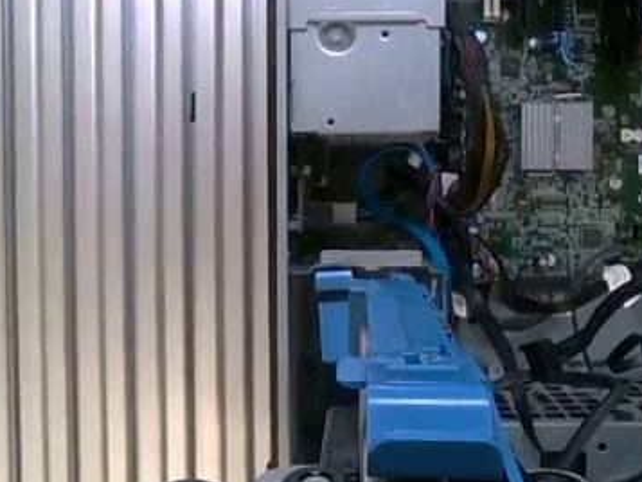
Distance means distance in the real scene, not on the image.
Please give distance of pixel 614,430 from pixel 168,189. 306 millimeters
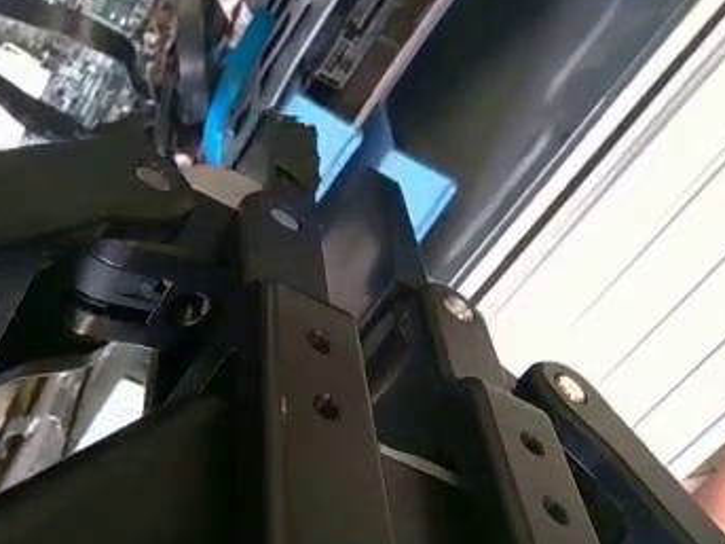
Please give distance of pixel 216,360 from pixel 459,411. 29 millimeters
